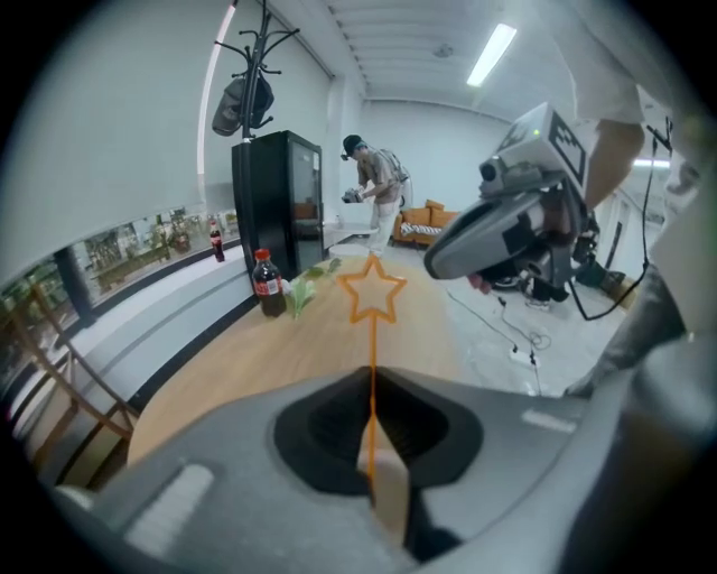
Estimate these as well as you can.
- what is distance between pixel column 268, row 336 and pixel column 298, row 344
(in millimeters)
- 72 millimeters.
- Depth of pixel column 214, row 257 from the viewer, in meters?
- 0.893 meters.
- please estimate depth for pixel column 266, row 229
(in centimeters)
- 70.7 centimeters.
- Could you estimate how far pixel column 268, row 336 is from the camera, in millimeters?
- 322 millimeters.
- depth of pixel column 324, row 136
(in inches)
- 68.5 inches.
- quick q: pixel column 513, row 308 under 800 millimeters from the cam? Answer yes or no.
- No.
